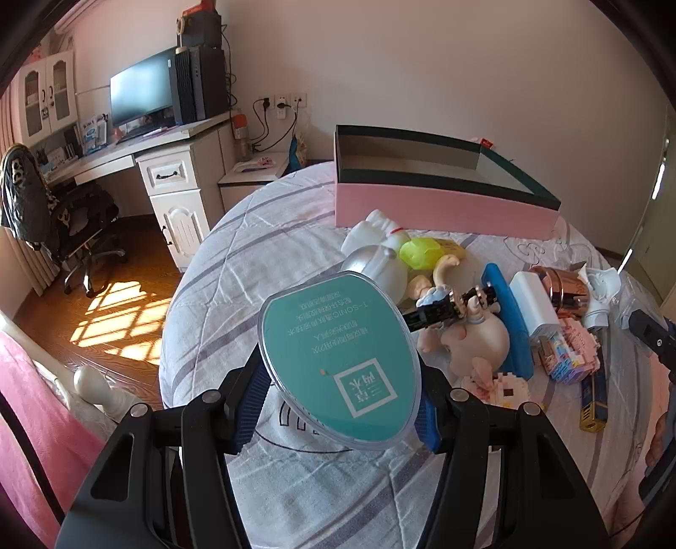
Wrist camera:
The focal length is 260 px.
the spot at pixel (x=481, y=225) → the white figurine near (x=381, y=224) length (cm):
15
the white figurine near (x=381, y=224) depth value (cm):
17
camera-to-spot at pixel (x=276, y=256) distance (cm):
21
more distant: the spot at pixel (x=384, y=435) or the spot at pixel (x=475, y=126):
spot at pixel (x=475, y=126)
